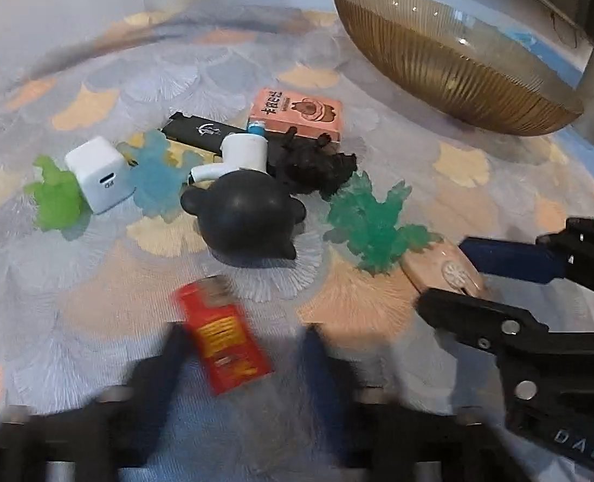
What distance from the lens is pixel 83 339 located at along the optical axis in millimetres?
112

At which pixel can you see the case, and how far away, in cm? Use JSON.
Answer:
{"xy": [443, 272], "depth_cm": 14.9}

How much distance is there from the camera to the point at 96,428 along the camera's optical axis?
0.199 feet

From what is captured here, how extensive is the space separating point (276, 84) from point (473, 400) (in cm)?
25.4

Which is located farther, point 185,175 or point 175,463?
point 185,175

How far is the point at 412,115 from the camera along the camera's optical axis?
9.86 inches

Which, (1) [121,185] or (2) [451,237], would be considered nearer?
(1) [121,185]

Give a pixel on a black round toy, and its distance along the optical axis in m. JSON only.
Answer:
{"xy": [245, 215], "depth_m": 0.125}

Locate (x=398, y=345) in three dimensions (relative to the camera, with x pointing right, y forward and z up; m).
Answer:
(0.045, 0.134, -0.044)

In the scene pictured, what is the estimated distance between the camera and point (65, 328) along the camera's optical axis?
4.43 inches

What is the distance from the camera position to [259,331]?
0.129 meters

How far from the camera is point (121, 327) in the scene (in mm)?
119

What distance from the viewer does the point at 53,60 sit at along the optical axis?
0.708 ft

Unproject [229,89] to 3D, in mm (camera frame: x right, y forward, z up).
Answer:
(-48, 231, 116)

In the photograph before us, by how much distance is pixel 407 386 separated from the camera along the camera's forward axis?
0.123 meters

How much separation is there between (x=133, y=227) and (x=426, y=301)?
0.463 feet

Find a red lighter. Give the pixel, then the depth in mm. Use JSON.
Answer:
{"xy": [225, 337], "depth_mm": 114}

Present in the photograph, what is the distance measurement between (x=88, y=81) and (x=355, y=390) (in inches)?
11.20

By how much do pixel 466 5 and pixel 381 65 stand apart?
44.4 cm

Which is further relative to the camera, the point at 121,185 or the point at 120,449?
the point at 121,185
